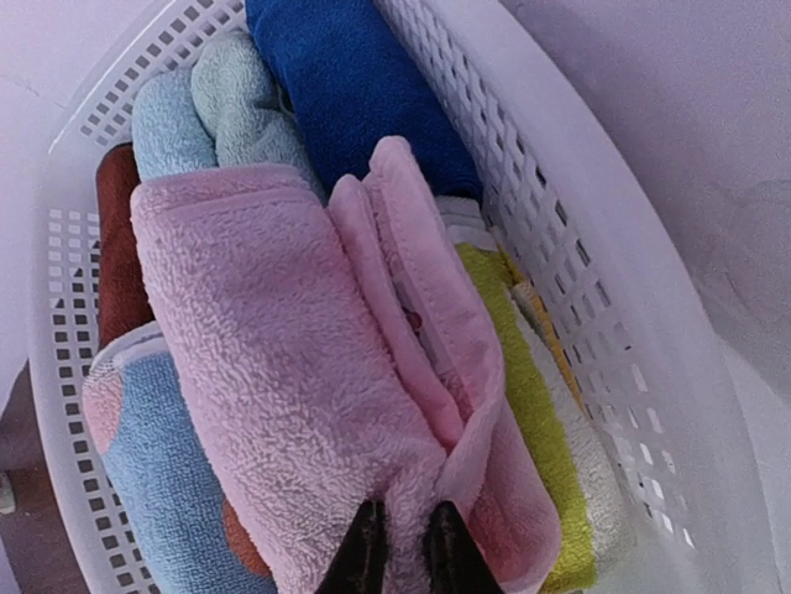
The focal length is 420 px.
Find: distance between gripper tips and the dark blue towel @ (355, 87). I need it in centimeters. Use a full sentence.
The separation between the fingertips and the dark blue towel measures 13.9 cm.
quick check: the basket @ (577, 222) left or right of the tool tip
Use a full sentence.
To reach the basket, the hand has to go right.
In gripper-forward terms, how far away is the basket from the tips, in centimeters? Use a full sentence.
Counting only the direction the gripper points, the basket is ahead of the jaw tips by 2.0 cm.
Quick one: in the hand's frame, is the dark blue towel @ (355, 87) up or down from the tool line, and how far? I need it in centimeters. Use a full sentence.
For the arm to point straight at the dark blue towel @ (355, 87), its up/down shift in the gripper's own frame is 10.0 cm up.
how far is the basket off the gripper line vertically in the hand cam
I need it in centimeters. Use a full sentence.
The up/down offset of the basket from the tool axis, in the end effector's frame, is 6.8 cm up.
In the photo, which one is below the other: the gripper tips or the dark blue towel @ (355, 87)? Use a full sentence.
In the photo, the gripper tips are below the dark blue towel @ (355, 87).
